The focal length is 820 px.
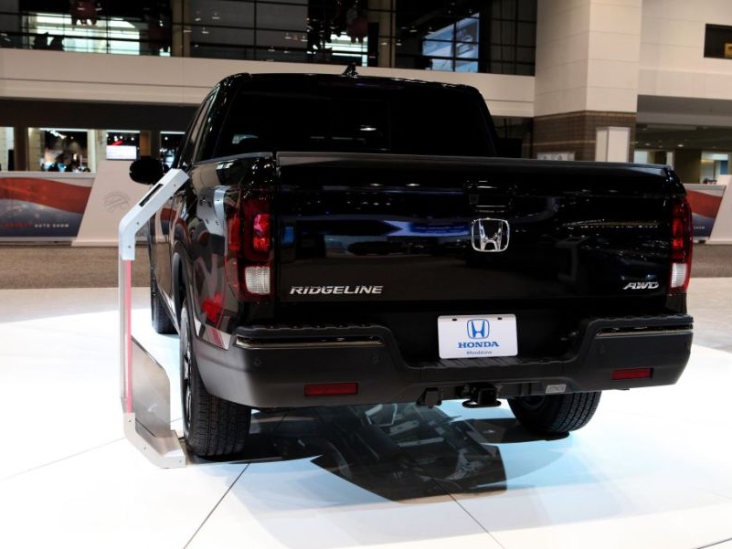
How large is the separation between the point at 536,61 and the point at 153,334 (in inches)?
623

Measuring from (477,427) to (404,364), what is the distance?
1.47 metres

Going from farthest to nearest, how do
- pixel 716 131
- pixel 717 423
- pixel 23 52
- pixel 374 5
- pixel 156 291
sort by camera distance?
pixel 716 131, pixel 374 5, pixel 23 52, pixel 156 291, pixel 717 423

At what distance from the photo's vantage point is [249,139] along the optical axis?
4108 millimetres

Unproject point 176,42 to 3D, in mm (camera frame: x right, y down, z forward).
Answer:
(-4570, -5609, 19967)

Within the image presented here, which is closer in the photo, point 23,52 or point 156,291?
point 156,291

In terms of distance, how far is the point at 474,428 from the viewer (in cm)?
401

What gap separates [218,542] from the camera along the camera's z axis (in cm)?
275

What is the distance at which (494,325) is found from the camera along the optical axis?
2.86m

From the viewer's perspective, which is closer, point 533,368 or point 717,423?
point 533,368

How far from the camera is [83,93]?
1757cm

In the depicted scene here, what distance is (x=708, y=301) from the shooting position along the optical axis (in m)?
9.12

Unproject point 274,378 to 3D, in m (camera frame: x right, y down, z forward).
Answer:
(-0.29, 0.33, 2.59)

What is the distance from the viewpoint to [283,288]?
2618mm

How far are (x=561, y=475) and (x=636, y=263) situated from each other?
100cm

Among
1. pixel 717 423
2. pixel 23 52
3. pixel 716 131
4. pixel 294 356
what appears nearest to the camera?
pixel 294 356

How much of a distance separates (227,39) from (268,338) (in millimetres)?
19426

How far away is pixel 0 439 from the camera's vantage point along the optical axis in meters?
3.77

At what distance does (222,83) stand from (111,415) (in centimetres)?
175

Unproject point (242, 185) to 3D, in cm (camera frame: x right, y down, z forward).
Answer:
(-39, -28, 261)

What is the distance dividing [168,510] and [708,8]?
2068 cm

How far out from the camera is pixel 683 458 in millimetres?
3688

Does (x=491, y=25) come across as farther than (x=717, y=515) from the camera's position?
Yes
